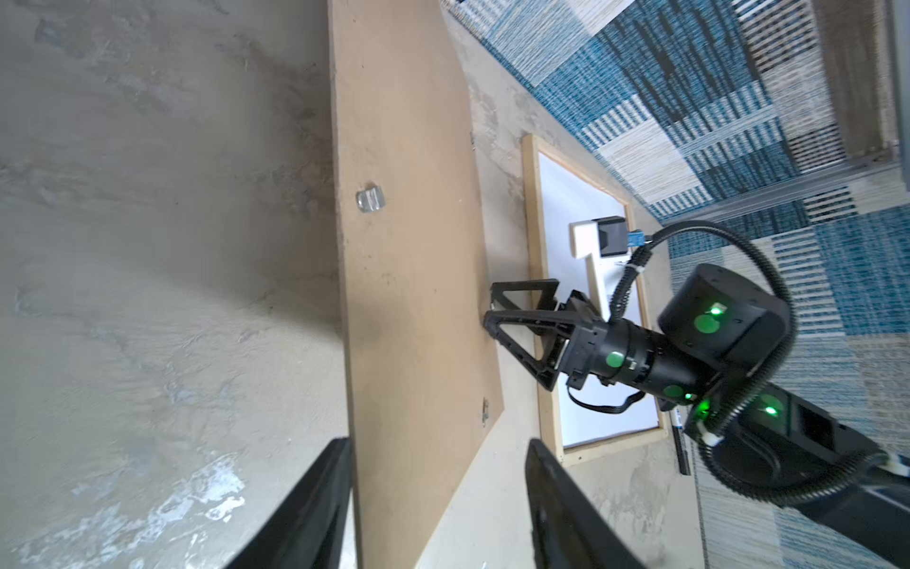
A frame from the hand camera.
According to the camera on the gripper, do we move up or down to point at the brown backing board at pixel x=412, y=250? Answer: Up.
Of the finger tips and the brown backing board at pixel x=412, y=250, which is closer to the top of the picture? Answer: The brown backing board at pixel x=412, y=250.
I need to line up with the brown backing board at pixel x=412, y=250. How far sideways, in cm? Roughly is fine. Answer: 1 cm left.
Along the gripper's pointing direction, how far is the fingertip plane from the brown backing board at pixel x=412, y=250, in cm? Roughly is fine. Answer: Approx. 9 cm.
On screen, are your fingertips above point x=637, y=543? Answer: Yes.
